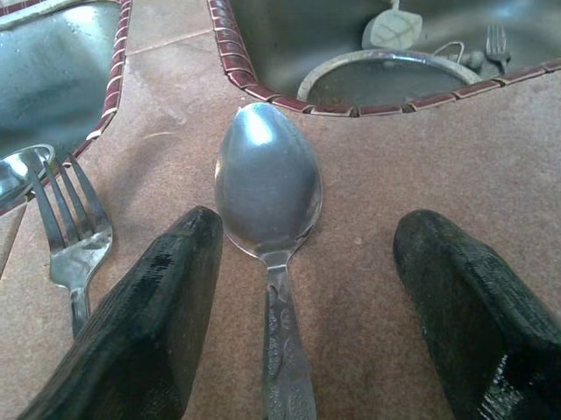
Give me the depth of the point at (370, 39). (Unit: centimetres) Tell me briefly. Depth: 41.3 centimeters.
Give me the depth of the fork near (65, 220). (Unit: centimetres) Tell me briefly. Depth: 13.7 centimeters.
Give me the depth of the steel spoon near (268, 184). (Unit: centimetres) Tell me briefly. Depth: 11.1 centimeters.
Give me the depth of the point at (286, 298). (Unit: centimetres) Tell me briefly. Depth: 10.0 centimeters.
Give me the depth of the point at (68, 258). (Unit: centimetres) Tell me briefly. Depth: 12.4 centimeters.
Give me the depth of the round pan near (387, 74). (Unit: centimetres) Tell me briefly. Depth: 37.0 centimeters.
